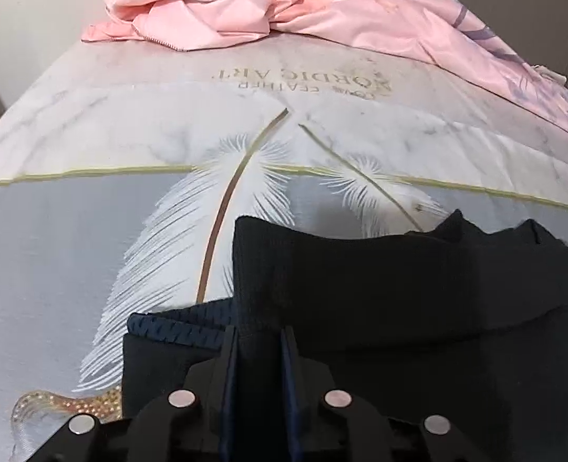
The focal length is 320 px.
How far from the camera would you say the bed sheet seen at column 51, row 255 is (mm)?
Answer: Approx. 163 mm.
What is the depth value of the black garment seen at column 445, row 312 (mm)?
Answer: Approx. 135 mm.
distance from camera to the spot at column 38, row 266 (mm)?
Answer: Approx. 157 mm.
